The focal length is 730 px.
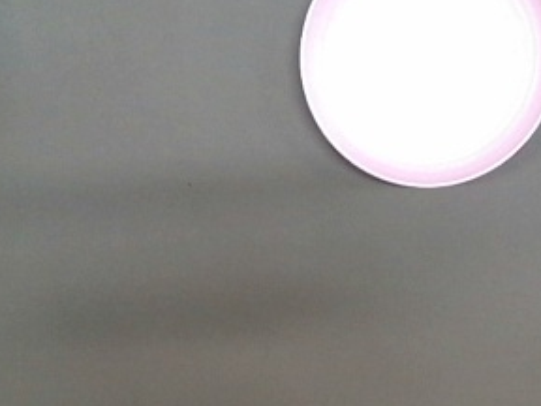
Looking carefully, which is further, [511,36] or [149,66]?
[149,66]

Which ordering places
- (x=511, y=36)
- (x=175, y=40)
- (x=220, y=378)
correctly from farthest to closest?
(x=220, y=378) > (x=175, y=40) > (x=511, y=36)

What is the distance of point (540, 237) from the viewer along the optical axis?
1.906 feet

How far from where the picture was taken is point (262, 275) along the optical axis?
24.50 inches

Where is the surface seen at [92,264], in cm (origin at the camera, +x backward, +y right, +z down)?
(-64.3, -15.1, 5.3)

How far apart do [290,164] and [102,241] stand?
0.18 m

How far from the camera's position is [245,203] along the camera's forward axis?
2.012 feet

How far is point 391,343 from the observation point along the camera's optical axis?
2.023ft

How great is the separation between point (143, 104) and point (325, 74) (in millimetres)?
153

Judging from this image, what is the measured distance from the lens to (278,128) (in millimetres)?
597

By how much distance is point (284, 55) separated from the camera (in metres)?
0.59

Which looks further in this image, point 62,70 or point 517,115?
point 62,70

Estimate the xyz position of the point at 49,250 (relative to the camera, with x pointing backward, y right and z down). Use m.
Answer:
(-0.647, -0.188, 0.042)

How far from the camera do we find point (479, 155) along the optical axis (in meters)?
0.56

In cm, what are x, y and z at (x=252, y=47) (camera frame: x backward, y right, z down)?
(-58.8, -1.3, -12.3)

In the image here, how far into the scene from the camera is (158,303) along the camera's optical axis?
2.103 feet

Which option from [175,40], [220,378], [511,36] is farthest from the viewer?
[220,378]

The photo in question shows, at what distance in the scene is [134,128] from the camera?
61.5 centimetres

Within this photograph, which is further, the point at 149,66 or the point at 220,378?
the point at 220,378

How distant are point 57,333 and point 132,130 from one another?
0.642 feet

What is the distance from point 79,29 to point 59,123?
7.8 centimetres

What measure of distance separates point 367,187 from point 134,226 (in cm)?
20.0

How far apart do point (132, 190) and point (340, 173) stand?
17.6 cm
